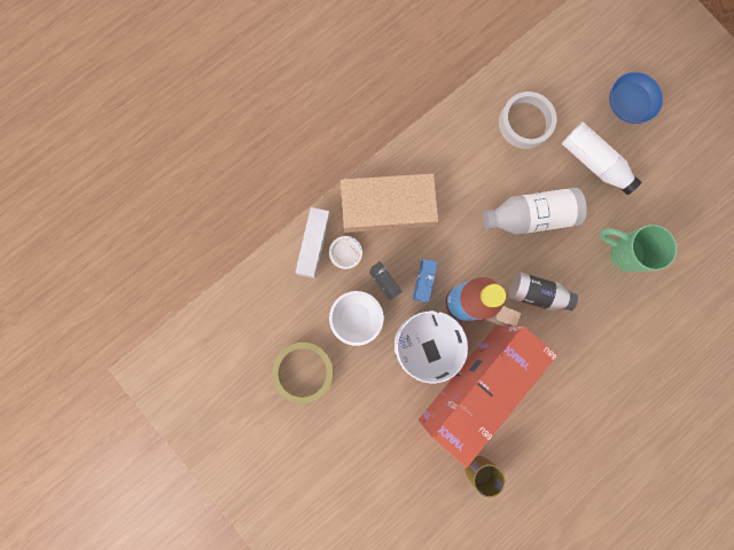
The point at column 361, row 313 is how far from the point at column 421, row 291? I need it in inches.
4
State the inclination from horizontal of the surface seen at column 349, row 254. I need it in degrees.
0
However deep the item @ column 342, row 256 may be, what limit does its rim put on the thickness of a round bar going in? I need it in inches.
2
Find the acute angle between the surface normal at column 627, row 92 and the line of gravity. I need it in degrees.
0
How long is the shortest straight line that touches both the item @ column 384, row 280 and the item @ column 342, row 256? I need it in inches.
1
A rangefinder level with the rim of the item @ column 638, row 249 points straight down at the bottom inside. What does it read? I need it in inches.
3
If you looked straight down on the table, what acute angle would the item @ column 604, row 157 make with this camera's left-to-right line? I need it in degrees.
43
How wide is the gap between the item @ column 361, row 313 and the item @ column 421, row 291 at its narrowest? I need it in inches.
2
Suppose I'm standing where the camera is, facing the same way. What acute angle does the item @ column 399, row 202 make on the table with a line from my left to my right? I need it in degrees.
5
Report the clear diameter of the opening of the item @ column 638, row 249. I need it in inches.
3
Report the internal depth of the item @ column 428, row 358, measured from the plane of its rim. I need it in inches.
2
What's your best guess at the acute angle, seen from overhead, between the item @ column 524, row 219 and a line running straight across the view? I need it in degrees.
9
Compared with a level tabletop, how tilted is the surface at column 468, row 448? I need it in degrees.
0
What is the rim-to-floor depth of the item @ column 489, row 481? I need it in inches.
2
